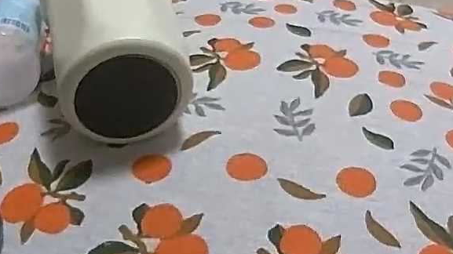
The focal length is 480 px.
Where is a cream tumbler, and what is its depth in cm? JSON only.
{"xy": [122, 65], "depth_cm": 22.3}
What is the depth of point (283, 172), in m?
0.243
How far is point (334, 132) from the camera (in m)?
0.262
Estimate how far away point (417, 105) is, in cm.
27.7
